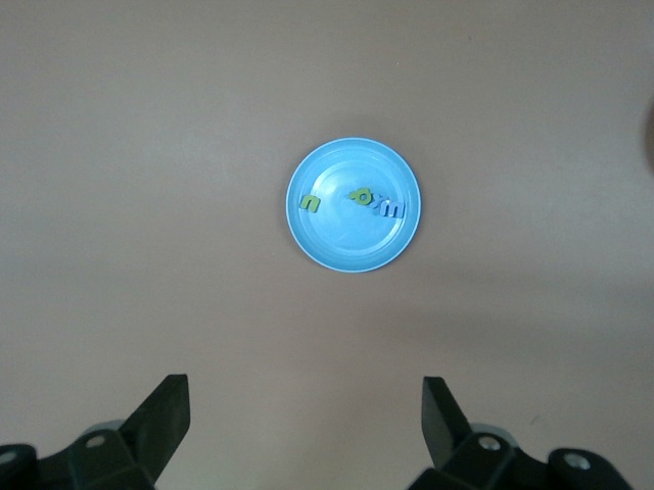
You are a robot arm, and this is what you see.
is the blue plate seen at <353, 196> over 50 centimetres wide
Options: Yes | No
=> No
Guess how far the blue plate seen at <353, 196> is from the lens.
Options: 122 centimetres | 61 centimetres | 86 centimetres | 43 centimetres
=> 61 centimetres
